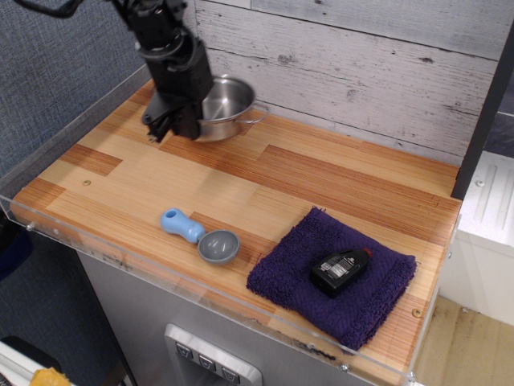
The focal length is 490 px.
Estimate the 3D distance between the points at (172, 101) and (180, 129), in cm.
5.7
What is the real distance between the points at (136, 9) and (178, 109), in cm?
9.5
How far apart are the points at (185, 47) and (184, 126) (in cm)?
8.2
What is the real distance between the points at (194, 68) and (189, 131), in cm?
7.9
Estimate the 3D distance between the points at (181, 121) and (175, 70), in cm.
5.9
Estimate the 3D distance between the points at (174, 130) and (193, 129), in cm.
2.4
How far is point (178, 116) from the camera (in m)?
0.446
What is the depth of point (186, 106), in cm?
44.5
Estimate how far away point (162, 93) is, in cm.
43.4
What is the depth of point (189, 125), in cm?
46.0
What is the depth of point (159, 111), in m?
0.421
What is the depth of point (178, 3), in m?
0.387
